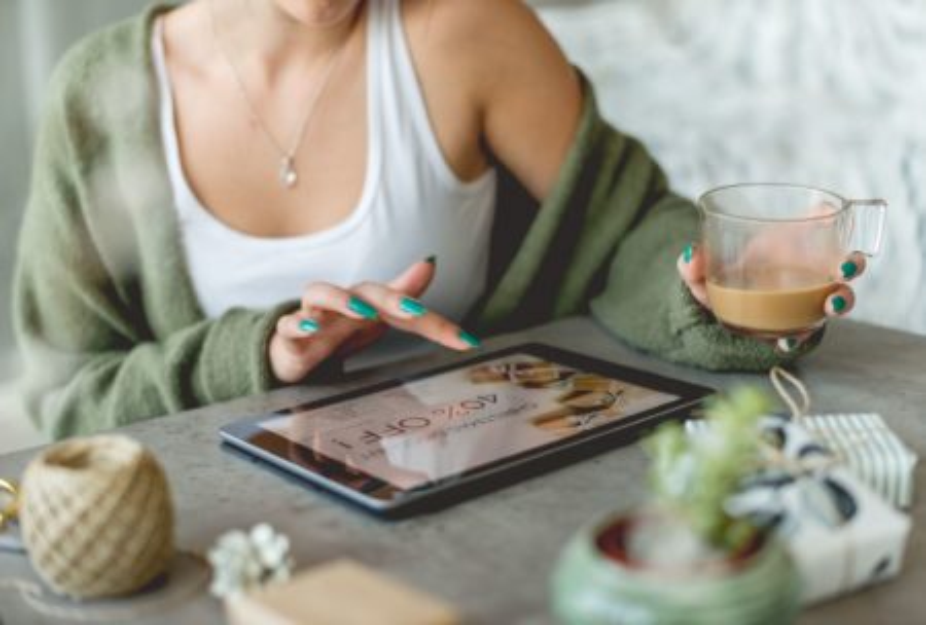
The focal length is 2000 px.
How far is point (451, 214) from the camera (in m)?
1.345
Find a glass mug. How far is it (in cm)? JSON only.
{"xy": [780, 253], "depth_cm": 107.1}
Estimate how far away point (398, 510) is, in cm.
94.8
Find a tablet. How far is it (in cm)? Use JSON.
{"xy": [464, 426], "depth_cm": 104.0}
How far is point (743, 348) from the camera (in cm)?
113.5
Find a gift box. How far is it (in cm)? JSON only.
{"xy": [820, 512], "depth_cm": 86.8}
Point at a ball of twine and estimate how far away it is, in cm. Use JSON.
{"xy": [97, 517], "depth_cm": 86.5}
